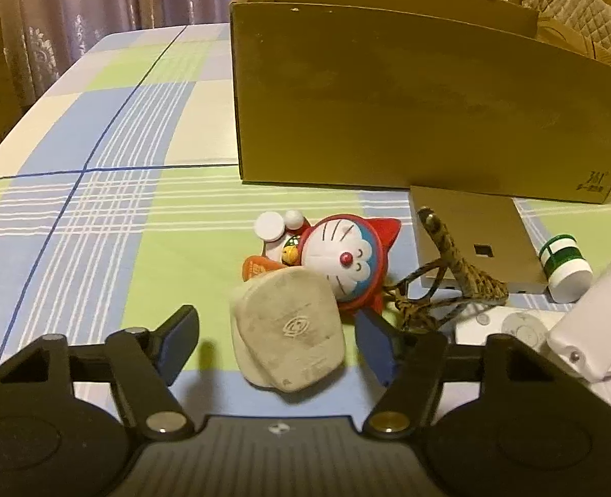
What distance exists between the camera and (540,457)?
0.157ft

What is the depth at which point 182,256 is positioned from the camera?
0.219 metres

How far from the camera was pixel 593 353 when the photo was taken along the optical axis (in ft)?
0.455

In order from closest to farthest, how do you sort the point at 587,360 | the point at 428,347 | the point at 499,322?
the point at 428,347 → the point at 587,360 → the point at 499,322

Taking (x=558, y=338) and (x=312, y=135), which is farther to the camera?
(x=312, y=135)

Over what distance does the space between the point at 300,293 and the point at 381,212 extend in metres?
0.124

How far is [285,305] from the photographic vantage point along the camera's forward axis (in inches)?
5.98

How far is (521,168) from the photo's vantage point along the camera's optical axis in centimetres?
25.5

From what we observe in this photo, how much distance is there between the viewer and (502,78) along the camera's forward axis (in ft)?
0.663

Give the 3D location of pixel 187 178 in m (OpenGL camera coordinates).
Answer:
(-0.088, 0.052, -0.273)

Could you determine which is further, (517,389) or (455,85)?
(455,85)

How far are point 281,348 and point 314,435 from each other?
0.295 feet

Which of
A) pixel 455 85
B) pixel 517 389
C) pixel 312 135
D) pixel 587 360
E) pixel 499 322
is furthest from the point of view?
pixel 312 135

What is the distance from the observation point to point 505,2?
0.328 m

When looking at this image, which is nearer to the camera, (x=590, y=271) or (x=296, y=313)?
(x=296, y=313)

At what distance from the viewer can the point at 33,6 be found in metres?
1.003

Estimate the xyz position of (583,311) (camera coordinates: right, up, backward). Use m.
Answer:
(0.150, -0.037, -0.163)

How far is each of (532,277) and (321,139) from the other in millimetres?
164

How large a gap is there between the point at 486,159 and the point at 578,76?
9.6 cm

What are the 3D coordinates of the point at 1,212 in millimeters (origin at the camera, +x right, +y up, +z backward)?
(-243, 24, -234)

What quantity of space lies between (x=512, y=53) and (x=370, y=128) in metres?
0.108

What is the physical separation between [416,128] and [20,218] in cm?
29.6

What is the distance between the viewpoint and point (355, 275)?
17.0 centimetres
